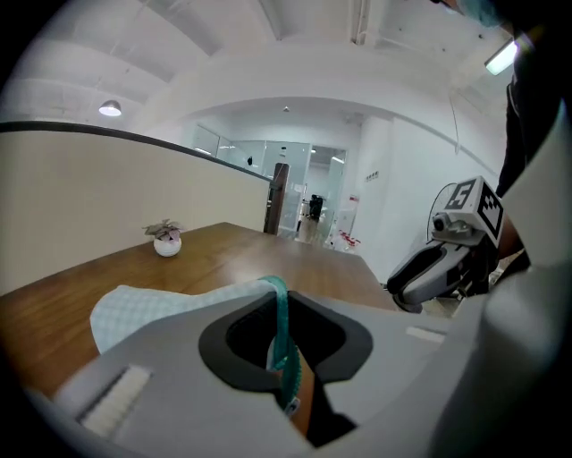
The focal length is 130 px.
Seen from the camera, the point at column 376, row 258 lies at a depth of 135 centimetres.
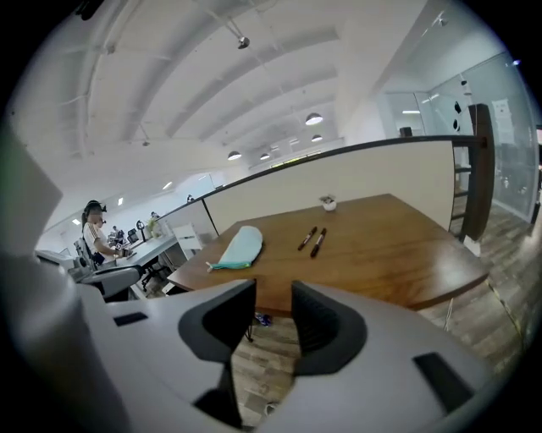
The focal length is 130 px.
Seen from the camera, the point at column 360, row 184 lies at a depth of 59 centimetres.
